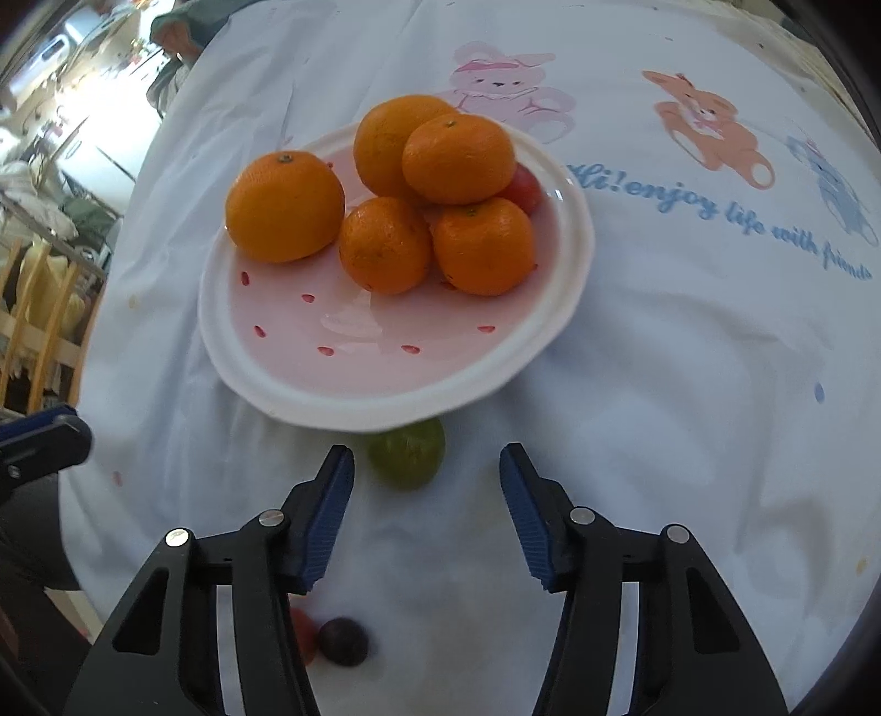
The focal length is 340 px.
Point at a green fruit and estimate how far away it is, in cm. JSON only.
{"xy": [405, 456], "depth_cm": 11.7}
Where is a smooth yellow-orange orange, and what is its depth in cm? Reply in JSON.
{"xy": [286, 205], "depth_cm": 13.4}
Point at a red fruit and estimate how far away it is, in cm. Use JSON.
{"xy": [524, 190], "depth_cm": 13.3}
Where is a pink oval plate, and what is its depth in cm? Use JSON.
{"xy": [316, 351], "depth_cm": 15.1}
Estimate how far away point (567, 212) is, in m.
0.13
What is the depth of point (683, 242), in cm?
12.2
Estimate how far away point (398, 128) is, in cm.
12.4
